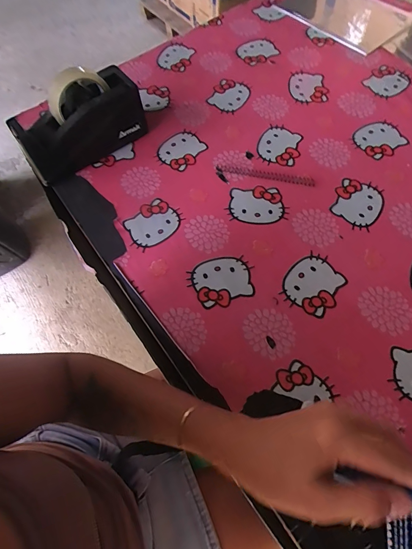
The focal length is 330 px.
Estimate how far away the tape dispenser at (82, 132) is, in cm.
52.1
